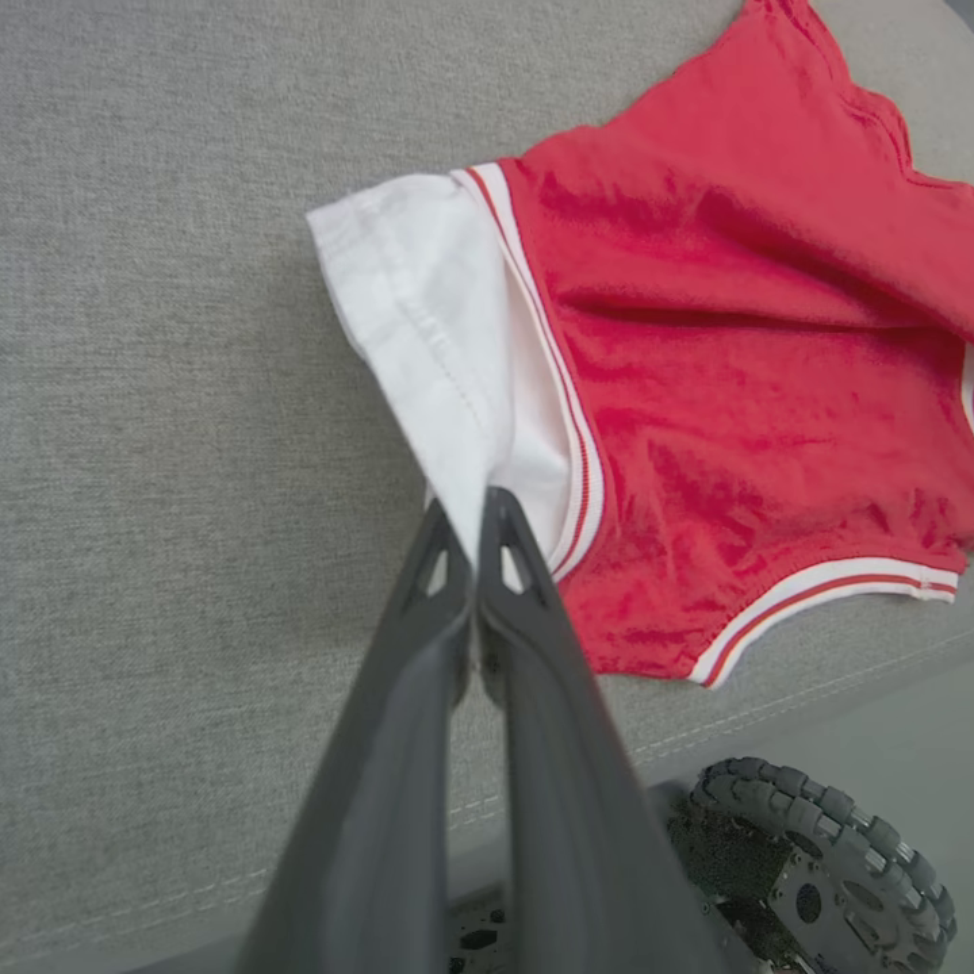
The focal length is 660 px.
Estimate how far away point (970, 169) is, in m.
0.41
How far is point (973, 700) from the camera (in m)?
0.82
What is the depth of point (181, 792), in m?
0.17
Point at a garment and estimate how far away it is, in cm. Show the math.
Pixel: (700, 326)
Edge pixels: (624, 111), (858, 593)
Size in pixels = sqrt((858 - 624)^2 + (593 - 111)^2) = 536 px
Real size ≈ 21.8 cm
Depth = focal length * real size / size in pixels = 660 * 21.8 / 536 = 26.8 cm
